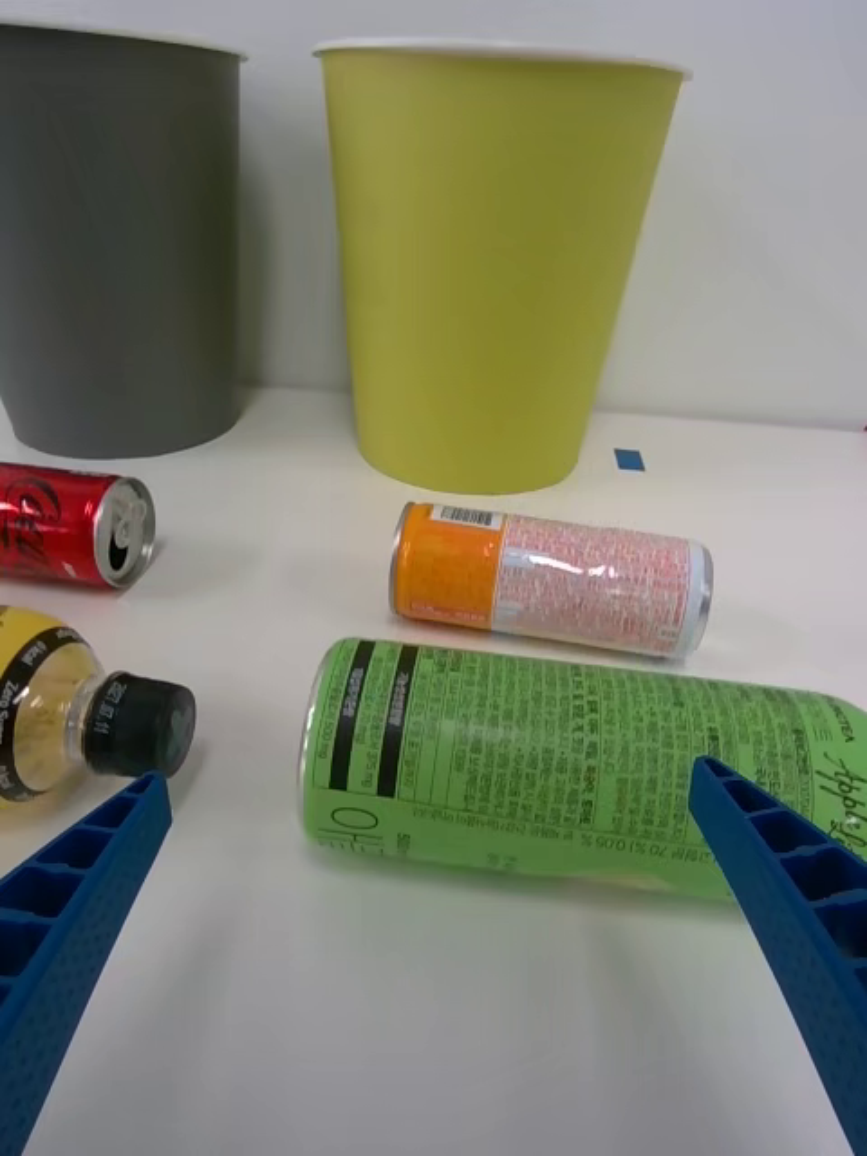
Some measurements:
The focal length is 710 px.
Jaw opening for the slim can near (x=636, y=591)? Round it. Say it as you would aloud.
five centimetres
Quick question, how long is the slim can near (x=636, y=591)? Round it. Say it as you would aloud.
thirteen centimetres
